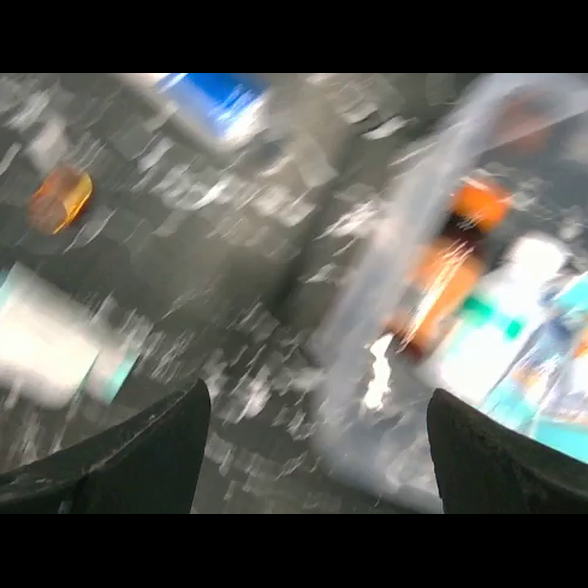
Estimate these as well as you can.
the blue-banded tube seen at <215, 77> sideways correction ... 58 mm to the left
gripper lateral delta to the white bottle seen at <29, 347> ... 175 mm to the left
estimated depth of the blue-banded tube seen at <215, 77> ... 260 mm
